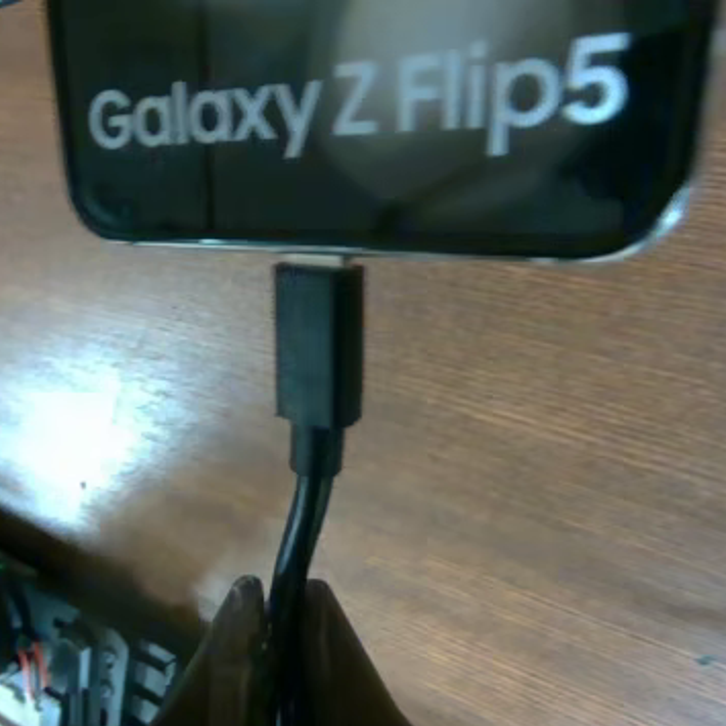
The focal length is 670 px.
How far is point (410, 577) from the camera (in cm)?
28.2
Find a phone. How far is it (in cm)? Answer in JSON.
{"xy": [467, 129], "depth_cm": 6.2}
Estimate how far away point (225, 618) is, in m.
0.078
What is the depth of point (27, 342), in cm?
39.0
